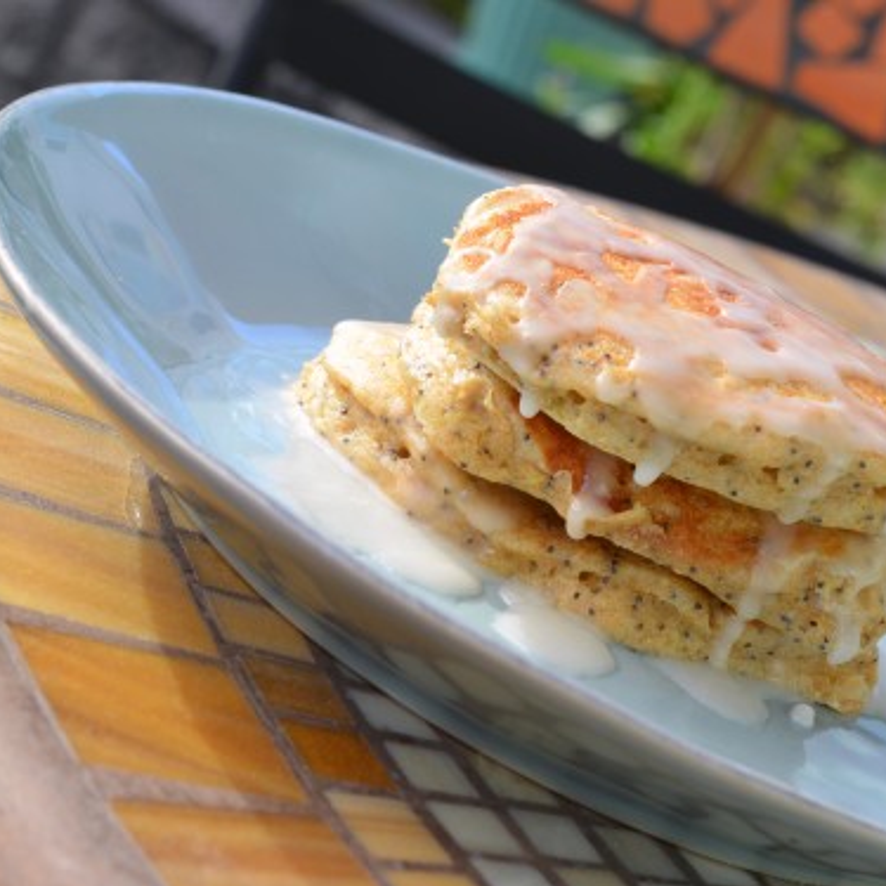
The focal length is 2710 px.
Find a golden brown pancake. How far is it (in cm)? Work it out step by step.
Pixel: (542, 537)
Edge pixels: (301, 381), (858, 707)
Span in the image = sqrt((858 - 301)^2 + (707 - 381)^2) = 645 px
Physical span ≈ 9.8 cm
Depth = focal length * physical span / span in the image = 2710 * 9.8 / 645 = 41.2 cm
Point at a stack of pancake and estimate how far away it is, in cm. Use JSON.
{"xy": [648, 443], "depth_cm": 39.5}
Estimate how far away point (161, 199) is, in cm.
44.6
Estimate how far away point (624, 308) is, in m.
0.397
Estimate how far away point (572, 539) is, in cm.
40.7
